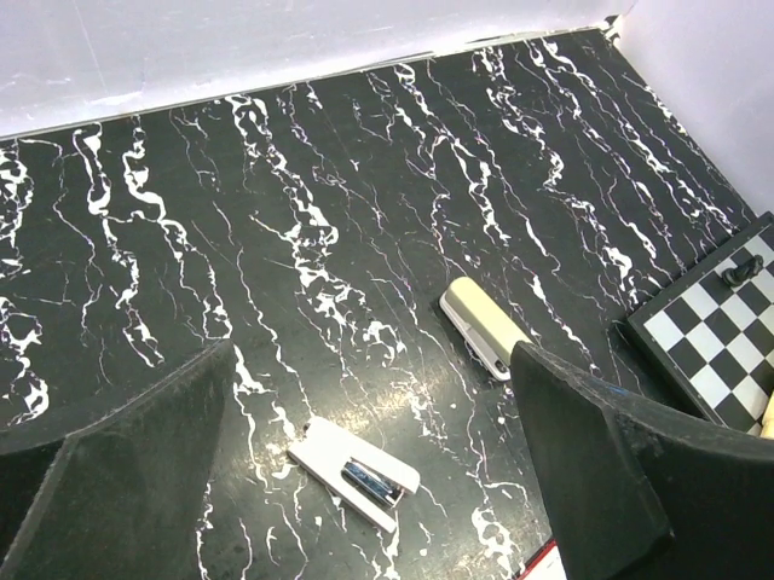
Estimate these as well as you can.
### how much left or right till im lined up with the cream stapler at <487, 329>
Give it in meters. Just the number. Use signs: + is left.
-0.102

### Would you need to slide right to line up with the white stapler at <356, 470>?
no

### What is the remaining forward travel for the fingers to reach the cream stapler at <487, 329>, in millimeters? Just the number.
172

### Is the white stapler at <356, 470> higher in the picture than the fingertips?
no

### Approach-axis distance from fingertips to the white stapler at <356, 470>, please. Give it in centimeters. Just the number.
5.3

